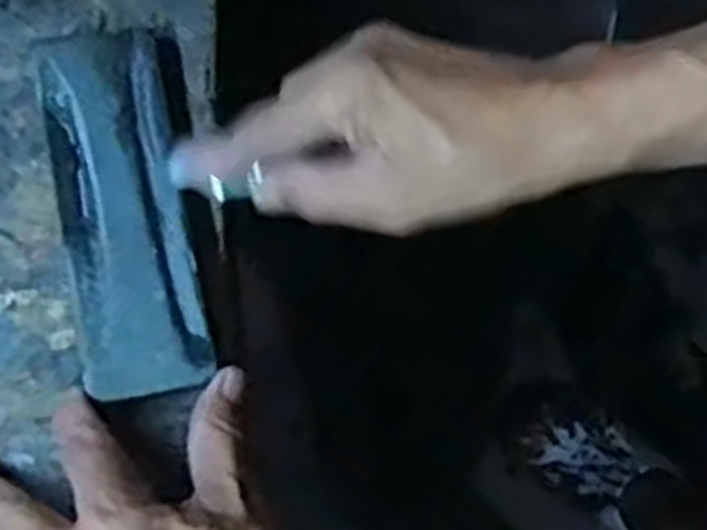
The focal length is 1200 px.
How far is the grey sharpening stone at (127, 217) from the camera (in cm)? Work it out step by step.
Endpoints: (100, 32), (157, 397)
Actual size: about 15.0 cm
Size in the image = sqrt((157 - 100)^2 + (397 - 32)^2) = 369 px
Depth = focal length * actual size / size in the image = 1200 * 15.0 / 369 = 48.8 cm
